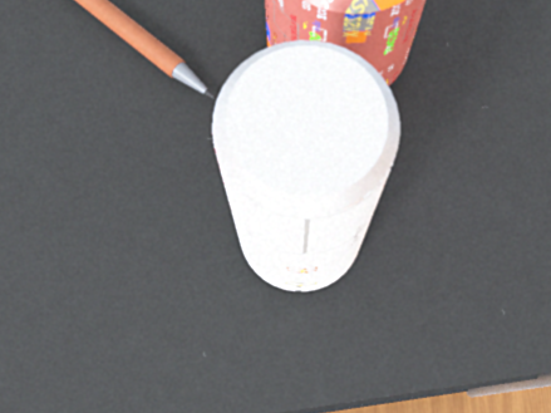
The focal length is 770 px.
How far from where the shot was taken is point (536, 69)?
36.1 centimetres

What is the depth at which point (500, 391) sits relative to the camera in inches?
25.54

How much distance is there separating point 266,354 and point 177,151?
0.100 meters

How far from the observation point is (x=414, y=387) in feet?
1.059

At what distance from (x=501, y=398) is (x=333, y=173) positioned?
629 millimetres

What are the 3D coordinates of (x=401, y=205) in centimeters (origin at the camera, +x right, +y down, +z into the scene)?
(5.7, -0.1, 34.4)

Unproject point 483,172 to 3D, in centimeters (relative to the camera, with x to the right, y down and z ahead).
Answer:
(9.6, -1.6, 34.8)

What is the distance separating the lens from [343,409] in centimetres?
75.5

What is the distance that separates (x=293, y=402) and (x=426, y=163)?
0.399 feet

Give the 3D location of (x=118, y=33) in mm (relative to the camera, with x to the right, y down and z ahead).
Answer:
(-73, -81, 363)

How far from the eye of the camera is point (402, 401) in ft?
2.480

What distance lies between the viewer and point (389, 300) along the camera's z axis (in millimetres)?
333

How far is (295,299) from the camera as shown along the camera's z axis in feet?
1.095

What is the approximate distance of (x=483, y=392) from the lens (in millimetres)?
701

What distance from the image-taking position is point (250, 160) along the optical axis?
21.0 cm
